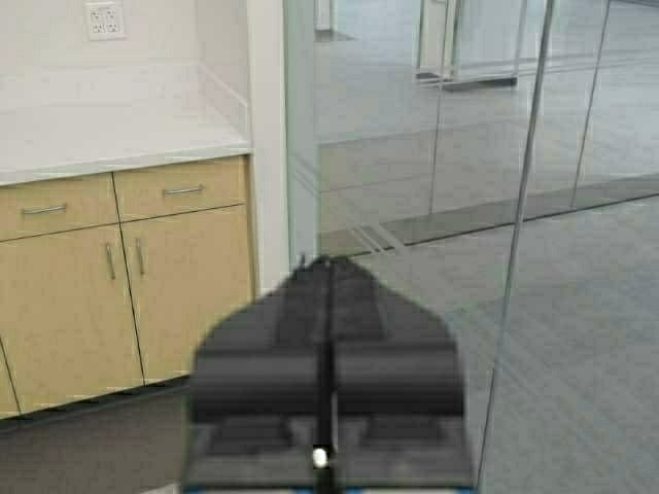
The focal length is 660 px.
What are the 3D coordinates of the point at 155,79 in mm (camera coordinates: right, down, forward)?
(-602, -473, 2022)

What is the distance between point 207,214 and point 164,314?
306 mm

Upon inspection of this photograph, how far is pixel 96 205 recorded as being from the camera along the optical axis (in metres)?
1.589

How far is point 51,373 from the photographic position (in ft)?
5.687

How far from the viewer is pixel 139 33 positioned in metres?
1.952

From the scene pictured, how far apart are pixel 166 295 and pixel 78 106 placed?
0.637 m

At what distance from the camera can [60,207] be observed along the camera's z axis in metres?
1.550

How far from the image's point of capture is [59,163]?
150.4cm

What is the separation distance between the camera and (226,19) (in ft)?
5.562

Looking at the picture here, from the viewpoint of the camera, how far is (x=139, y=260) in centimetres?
168.8

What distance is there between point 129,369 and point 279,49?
952mm

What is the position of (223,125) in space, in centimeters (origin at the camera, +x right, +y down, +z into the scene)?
(-34.5, -29.2, 176.9)

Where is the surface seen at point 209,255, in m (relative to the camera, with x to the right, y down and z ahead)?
(-0.382, 0.057, 1.766)

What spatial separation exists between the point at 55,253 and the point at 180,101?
62.1cm

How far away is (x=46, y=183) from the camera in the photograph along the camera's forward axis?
1523mm

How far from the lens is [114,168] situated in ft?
5.067

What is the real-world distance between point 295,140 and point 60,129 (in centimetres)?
63.1

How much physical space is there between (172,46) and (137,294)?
776 millimetres
